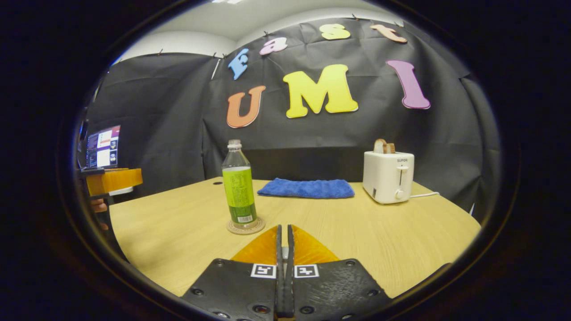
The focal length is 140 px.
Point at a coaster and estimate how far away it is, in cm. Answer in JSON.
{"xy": [245, 226], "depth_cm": 26.0}
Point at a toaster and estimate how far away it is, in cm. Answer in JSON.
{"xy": [389, 176], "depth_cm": 31.5}
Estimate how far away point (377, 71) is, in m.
0.429
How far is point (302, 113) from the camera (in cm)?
65.7
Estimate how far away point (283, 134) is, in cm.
70.2
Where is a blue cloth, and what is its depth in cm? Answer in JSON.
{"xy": [307, 188], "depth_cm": 51.1}
